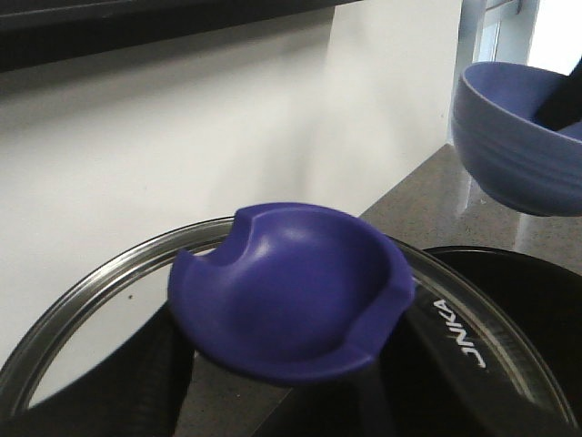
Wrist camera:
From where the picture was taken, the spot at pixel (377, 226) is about 62.0 centimetres away.
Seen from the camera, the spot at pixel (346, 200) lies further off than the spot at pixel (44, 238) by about 31.8 centimetres.
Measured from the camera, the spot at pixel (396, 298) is 9.9 centimetres away.
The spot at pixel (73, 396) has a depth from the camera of 6.9 centimetres.
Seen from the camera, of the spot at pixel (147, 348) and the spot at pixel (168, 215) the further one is the spot at pixel (168, 215).
